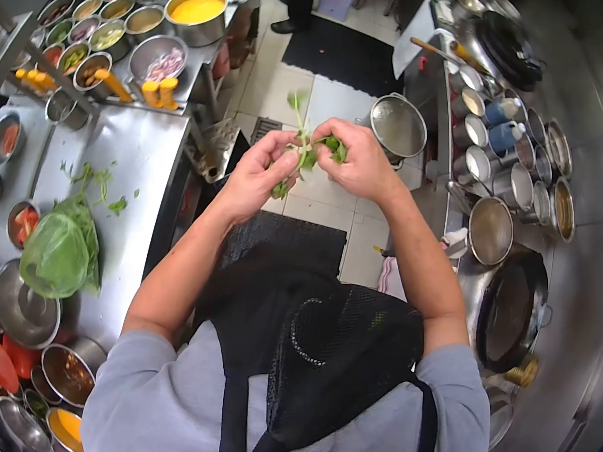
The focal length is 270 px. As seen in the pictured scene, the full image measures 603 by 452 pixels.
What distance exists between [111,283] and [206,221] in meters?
0.420

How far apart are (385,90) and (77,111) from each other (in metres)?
1.839

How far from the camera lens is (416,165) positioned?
1746 mm

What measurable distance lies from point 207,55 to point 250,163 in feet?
1.744

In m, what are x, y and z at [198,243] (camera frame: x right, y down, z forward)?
(-0.134, 0.024, 0.338)

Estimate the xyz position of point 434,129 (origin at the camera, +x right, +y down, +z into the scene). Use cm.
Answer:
(56.1, -38.1, 97.9)

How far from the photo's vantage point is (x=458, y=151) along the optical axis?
84.6 cm

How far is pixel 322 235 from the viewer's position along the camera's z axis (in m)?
1.563

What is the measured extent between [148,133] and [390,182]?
0.587 m

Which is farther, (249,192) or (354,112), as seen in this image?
(354,112)

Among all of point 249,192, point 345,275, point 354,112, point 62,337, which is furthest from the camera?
point 354,112

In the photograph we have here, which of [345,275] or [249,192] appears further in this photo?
[345,275]

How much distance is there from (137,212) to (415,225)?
587 mm

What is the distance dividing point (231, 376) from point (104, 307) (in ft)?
1.798

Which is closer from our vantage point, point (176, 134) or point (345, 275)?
point (176, 134)

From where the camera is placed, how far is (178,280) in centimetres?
32.5

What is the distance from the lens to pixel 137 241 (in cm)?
55.8

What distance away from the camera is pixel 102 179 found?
21.16 inches

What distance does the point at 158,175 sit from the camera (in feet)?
1.895

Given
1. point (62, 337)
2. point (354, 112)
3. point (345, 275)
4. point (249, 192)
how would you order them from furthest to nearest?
point (354, 112), point (345, 275), point (62, 337), point (249, 192)

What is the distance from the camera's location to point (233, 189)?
0.339 metres

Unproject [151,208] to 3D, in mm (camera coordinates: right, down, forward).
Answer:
(-349, -37, 567)

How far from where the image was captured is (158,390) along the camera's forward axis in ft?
0.561
